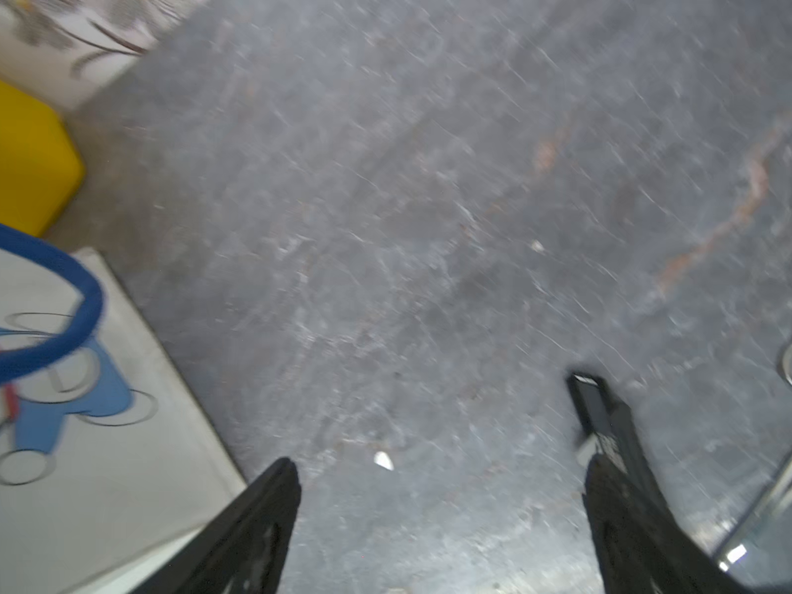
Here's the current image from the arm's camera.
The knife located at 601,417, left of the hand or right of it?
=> right
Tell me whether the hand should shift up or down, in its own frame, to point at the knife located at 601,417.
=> down
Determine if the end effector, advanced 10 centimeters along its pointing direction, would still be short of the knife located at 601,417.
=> no
